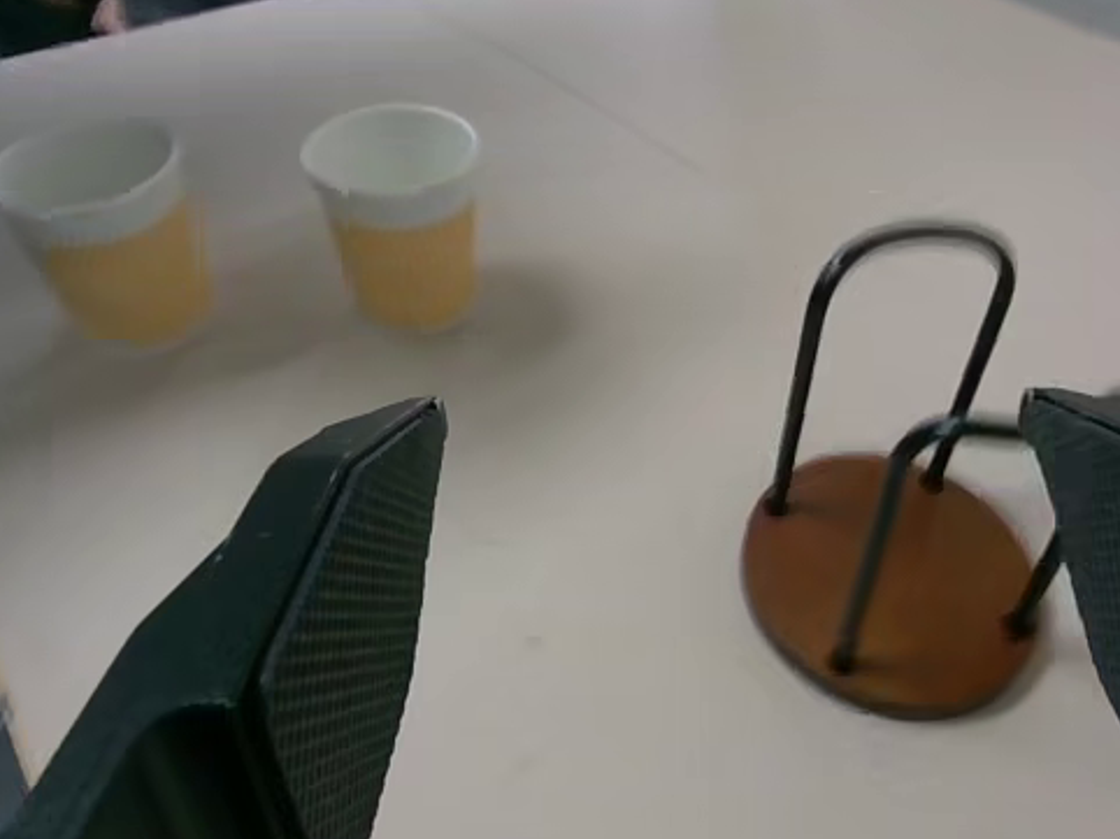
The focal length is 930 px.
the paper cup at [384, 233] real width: 59mm
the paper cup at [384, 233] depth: 376mm
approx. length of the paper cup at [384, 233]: 95mm
